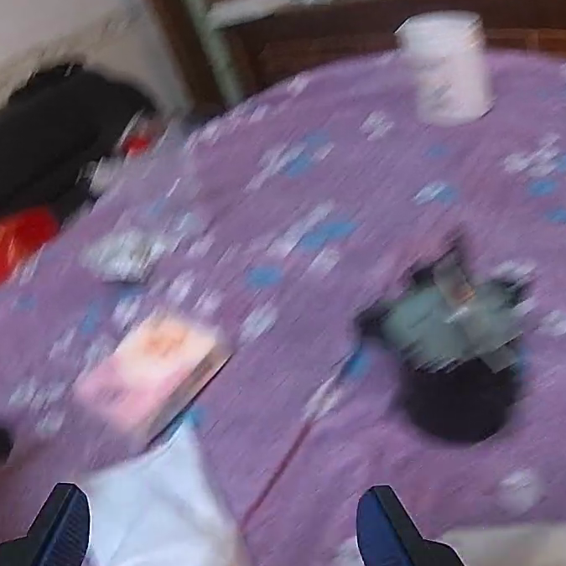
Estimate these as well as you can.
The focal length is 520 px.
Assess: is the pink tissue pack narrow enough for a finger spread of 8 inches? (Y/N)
Y
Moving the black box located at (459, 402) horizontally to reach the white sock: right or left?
left
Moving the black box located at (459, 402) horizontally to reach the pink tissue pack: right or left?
left
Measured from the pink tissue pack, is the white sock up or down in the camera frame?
down
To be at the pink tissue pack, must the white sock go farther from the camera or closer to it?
farther
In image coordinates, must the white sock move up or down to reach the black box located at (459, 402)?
up
